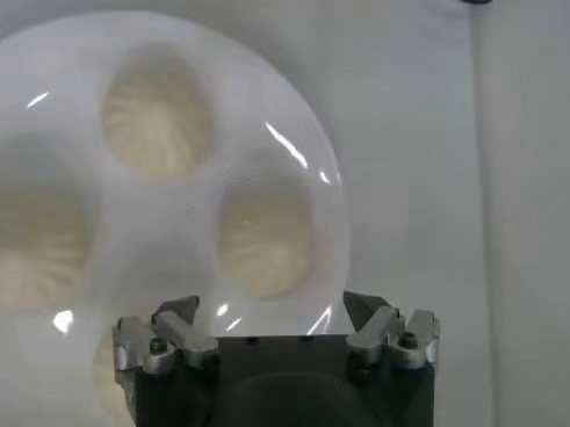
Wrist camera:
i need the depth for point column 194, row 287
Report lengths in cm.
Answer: 30.1
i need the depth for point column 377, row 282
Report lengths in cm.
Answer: 37.1
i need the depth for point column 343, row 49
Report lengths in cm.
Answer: 37.2
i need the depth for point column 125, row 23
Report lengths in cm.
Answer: 27.2
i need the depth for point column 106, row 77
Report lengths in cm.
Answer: 27.6
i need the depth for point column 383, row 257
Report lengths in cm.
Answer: 37.5
